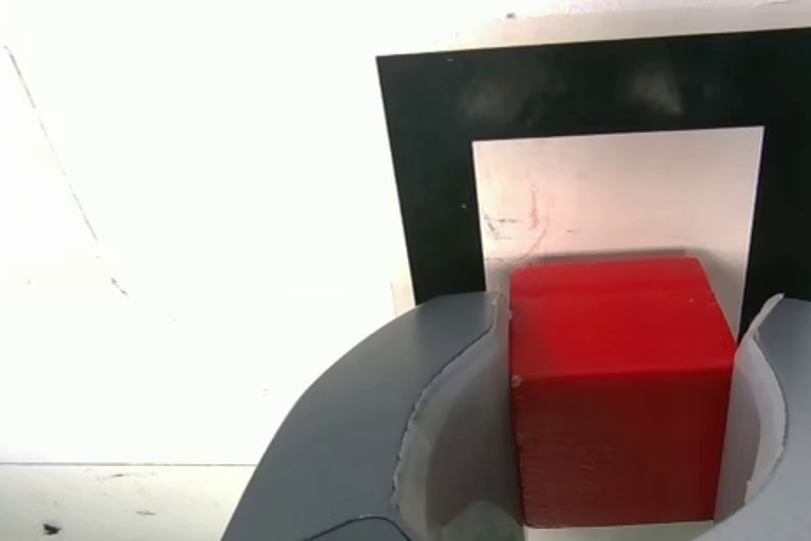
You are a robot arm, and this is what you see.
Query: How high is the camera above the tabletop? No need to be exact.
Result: 15 centimeters
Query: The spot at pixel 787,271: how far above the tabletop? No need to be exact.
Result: 0 centimeters
